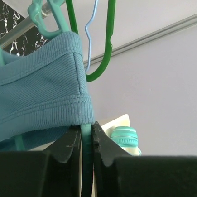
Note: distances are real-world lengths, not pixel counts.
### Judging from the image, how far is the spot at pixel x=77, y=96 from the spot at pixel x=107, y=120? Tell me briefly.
My estimate is 40.3 cm.

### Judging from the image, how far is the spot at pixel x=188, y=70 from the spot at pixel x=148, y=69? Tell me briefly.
My estimate is 16.9 cm.

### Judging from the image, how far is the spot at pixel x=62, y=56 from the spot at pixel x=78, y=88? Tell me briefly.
My estimate is 2.9 cm.

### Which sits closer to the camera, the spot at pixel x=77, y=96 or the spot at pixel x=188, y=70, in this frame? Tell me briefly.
The spot at pixel x=77, y=96, I think.

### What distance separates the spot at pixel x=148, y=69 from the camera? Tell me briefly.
Estimated at 84.6 cm.

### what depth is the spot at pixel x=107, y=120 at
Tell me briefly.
It's 52.1 cm away.

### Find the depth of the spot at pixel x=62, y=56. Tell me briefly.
It's about 13.5 cm away.

